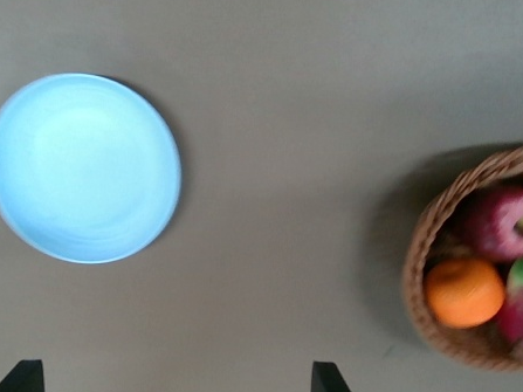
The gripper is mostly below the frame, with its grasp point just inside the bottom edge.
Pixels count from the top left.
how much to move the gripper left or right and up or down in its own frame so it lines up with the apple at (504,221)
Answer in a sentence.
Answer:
The alignment correction needed for the apple at (504,221) in the gripper's own frame is 28.1 cm right and 3.6 cm up.
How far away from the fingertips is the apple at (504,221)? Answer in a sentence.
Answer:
The apple at (504,221) sits 37.7 cm from the gripper's fingertips.
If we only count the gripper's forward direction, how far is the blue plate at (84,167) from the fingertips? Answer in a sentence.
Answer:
Ignoring sideways offset, the blue plate at (84,167) is ahead of the fingertips along the gripper's pointing direction by 32.9 cm.
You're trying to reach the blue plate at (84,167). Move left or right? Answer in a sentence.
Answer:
From the hand's current position, the blue plate at (84,167) is to the left.
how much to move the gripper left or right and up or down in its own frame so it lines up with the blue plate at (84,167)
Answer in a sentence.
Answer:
To center the blue plate at (84,167) on the tool axis, the gripper moves 12.0 cm left and 8.6 cm up.
